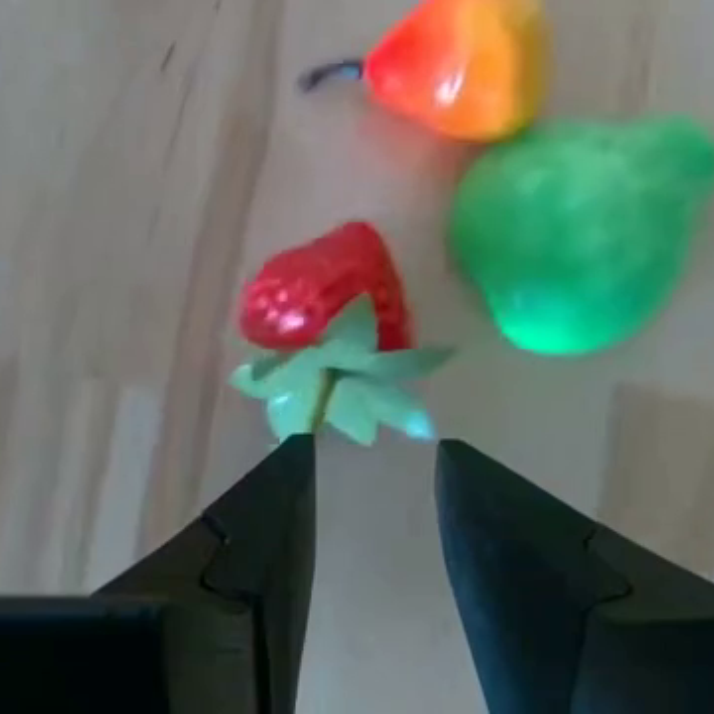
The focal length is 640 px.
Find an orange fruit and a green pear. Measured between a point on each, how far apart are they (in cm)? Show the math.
Orange fruit: at (463, 72), depth ≈ 11.8 cm
Green pear: at (580, 227), depth ≈ 11.7 cm
Gap across the image ≈ 3.6 cm
Depth gap = 11.8 − 11.7 = 0.1 cm
Total distance = √(gap across the image² + depth gap²) = √(3.6² + 0.1²) = 3.6 cm
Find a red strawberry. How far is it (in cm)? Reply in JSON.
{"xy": [322, 298], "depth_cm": 10.9}
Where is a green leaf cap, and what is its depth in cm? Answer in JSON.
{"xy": [340, 387], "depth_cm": 12.0}
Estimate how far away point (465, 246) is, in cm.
13.3
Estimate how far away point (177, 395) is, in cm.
13.3
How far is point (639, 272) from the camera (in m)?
0.12
